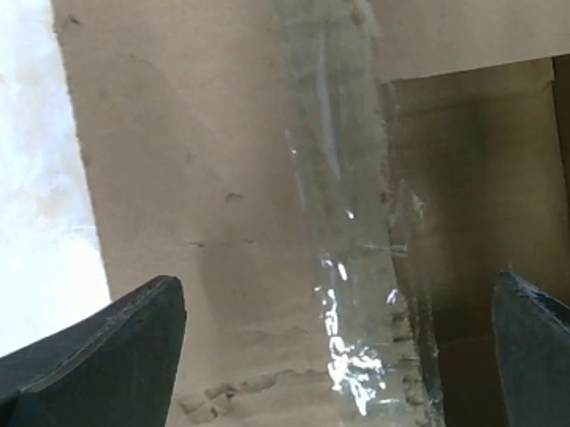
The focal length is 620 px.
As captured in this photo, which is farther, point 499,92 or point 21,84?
point 21,84

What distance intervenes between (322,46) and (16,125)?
17.3cm

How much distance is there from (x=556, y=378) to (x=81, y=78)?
13.0cm

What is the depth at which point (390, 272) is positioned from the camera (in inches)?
6.35

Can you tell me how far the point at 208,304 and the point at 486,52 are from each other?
0.098 meters

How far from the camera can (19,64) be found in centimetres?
27.2

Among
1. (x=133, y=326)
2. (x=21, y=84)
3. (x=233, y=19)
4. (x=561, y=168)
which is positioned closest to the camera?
(x=133, y=326)

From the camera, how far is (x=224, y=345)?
0.550 ft

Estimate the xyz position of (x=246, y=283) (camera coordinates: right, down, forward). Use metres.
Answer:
(-0.010, 0.019, 0.165)

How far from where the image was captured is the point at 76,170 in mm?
275

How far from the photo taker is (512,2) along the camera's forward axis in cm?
15.4

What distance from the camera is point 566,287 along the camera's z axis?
25.3 centimetres

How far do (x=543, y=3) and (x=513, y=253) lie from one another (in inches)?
5.04

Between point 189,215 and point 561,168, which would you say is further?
point 561,168

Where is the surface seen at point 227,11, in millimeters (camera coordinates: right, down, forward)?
(-14, -51, 156)

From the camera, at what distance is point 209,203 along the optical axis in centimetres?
16.3

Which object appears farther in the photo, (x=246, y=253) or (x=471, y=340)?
(x=471, y=340)

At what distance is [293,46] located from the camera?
156 millimetres

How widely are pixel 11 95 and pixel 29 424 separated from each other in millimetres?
226

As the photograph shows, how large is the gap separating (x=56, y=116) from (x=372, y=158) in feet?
0.553

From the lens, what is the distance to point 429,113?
0.254 meters

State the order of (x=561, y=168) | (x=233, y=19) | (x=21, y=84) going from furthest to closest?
(x=21, y=84) > (x=561, y=168) > (x=233, y=19)

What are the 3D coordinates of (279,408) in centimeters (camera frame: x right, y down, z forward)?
(-0.1, 5.3, 16.9)
